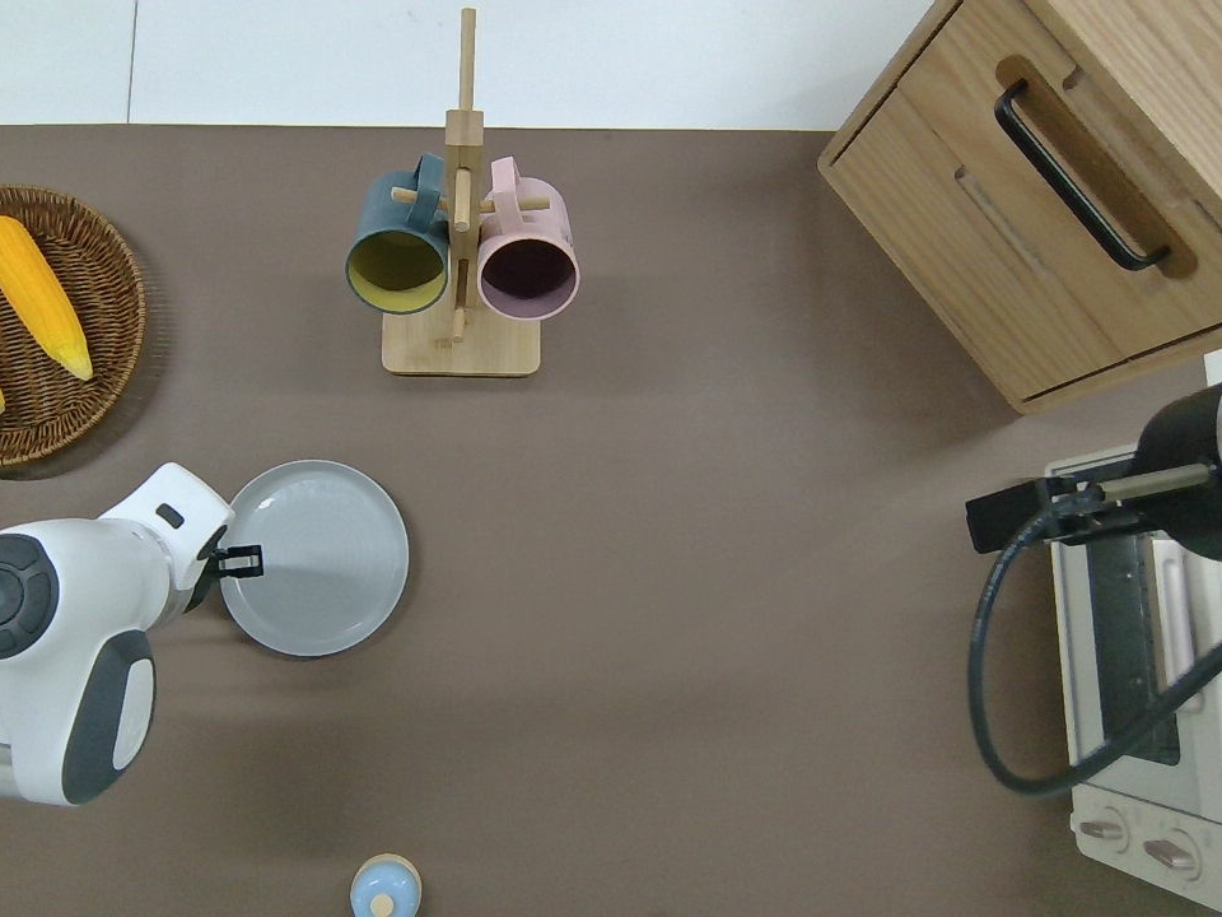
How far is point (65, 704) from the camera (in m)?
0.52
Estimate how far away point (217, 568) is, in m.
0.73
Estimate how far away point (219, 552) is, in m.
0.74
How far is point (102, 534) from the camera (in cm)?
56.3
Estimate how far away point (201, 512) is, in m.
0.65
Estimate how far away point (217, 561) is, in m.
0.73
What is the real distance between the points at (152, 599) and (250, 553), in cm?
15.6
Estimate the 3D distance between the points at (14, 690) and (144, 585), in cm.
10.8
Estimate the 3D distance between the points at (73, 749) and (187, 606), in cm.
18.4
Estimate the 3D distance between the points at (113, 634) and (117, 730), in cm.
5.8
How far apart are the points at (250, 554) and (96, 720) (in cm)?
24.0
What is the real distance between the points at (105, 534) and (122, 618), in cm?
5.5
